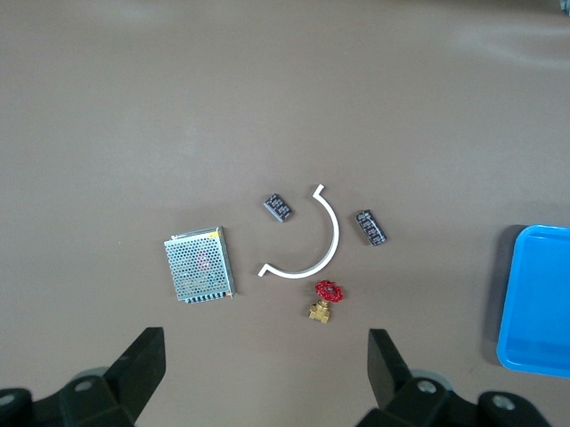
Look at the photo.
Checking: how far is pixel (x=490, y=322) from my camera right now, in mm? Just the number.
637
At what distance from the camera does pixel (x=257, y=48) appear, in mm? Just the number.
617
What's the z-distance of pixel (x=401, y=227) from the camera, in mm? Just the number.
630
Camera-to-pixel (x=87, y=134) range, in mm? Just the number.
641
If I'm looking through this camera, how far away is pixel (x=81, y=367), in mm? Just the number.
676
